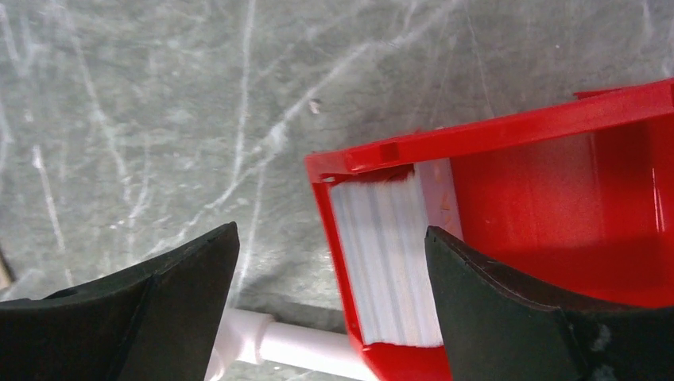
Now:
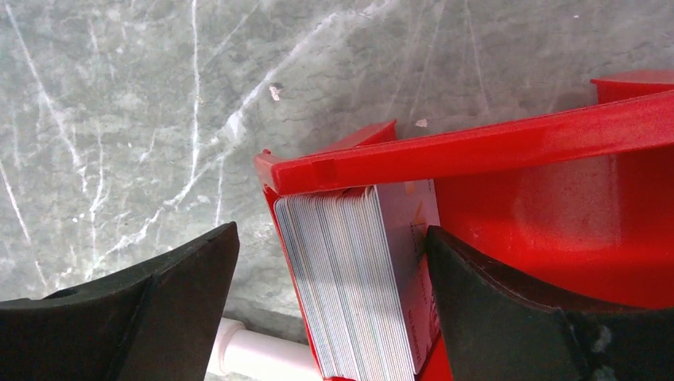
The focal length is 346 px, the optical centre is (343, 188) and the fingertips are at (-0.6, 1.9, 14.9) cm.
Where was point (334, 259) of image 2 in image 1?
[381, 234]
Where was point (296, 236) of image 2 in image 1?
[350, 217]
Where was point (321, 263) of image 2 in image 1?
[370, 239]
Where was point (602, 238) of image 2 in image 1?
[589, 220]
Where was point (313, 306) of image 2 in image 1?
[360, 277]
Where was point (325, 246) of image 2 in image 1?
[374, 223]
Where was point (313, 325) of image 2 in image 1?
[358, 293]
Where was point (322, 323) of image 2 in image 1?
[366, 291]
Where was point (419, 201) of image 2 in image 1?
[444, 190]
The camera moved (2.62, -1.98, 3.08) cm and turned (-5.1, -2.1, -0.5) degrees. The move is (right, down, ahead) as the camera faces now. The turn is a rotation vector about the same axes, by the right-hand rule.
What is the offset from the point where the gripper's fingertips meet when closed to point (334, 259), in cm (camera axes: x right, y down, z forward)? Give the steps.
Match in image 1: (381, 234)
Lens distortion: small
With the camera's turn undone = (381, 234) rotated by (5.1, 2.1, 0.5) degrees = (393, 203)
Shift in x = 393 - 334 = 59 px
Pixels from centre = 393 - 343 = 50 px
Depth = (focal length * move right - pixels from centre * move ahead) / shift = (346 * 2.62 - 50 * 3.08) / 59 = (906.52 - 154) / 59 = 752.52 / 59 = 12.8 cm
Right of the camera = (x - centre x) * depth / focal length = (334 - 343) * 12.8 / 346 = -0.3 cm
Down from the camera = (y - centre y) * depth / focal length = (259 - 188) * 12.8 / 346 = 2.6 cm
Offset = (right, down, depth) - fingertips = (-0.3, 2.6, 12.8) - (-0.6, 1.9, 14.9) = (0.3, 0.7, -2.1) cm
Between the fingers? maybe
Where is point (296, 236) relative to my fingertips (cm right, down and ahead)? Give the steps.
Match in image 1: (350, 217)
Lens distortion: small
With the camera's turn undone = (350, 217) rotated by (5.1, 2.1, 0.5) degrees = (363, 186)
Shift in x = 363 - 296 = 67 px
Pixels from centre = 363 - 343 = 20 px
Depth = (focal length * move right - pixels from centre * move ahead) / shift = (346 * 2.62 - 20 * 3.08) / 67 = (906.52 - 61.6) / 67 = 844.92 / 67 = 12.6 cm
Right of the camera = (x - centre x) * depth / focal length = (296 - 343) * 12.6 / 346 = -1.7 cm
Down from the camera = (y - centre y) * depth / focal length = (236 - 188) * 12.6 / 346 = 1.7 cm
Offset = (right, down, depth) - fingertips = (-1.7, 1.7, 12.6) - (-0.6, 1.9, 14.9) = (-1.1, -0.2, -2.3) cm
Between the fingers? no
